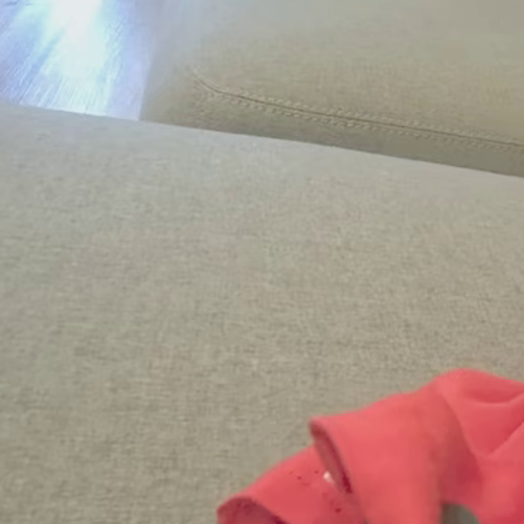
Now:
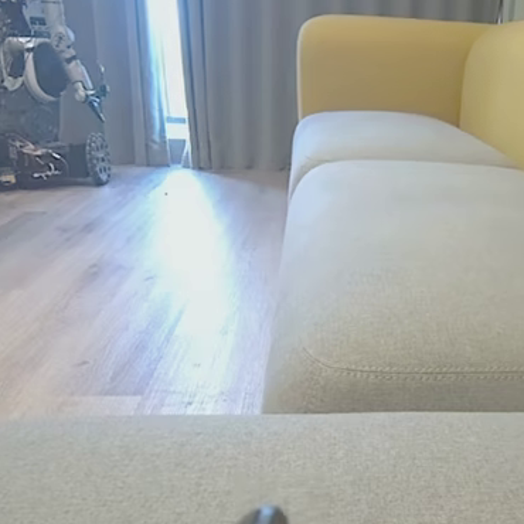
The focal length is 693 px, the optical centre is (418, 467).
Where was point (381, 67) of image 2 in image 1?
out of view
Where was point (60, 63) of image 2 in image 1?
out of view
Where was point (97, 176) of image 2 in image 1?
out of view
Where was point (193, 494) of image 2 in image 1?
[13, 176]
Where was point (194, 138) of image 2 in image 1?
out of view
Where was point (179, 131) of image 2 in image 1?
out of view
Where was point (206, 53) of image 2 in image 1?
out of view
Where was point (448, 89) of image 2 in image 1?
out of view
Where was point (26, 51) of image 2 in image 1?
out of view
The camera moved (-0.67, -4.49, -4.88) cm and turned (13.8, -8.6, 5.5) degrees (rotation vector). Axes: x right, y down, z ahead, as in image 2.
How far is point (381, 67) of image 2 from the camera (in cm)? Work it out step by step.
Same point in image 1: out of view, so can't triangulate
Estimated depth ≈ 259.6 cm
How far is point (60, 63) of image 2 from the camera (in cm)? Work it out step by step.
Same point in image 1: out of view, so can't triangulate
Estimated depth ≈ 280.1 cm
